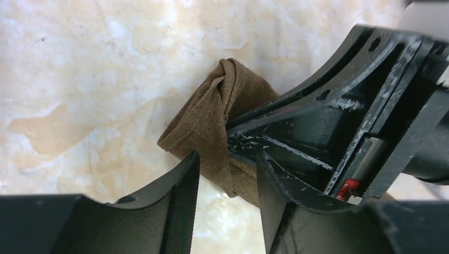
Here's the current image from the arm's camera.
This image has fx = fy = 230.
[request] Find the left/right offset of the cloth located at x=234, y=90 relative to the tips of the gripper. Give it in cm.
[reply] right: 0.4 centimetres
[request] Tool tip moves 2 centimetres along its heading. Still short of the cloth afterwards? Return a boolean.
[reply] true
